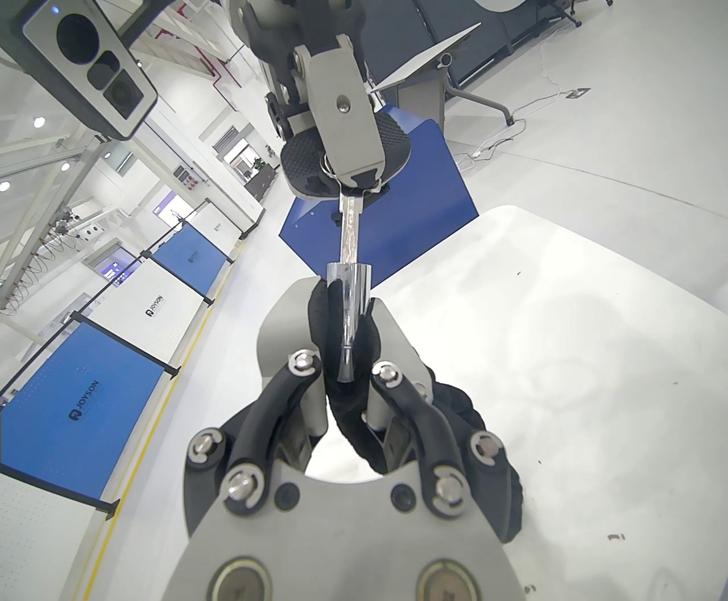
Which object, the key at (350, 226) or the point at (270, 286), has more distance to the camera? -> The point at (270, 286)
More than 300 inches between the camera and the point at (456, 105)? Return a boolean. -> False
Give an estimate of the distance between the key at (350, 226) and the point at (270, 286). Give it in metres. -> 3.127 metres
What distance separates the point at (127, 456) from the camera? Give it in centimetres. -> 244.5 centimetres
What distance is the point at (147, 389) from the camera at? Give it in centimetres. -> 288.8 centimetres
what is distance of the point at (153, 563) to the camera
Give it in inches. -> 53.1 inches
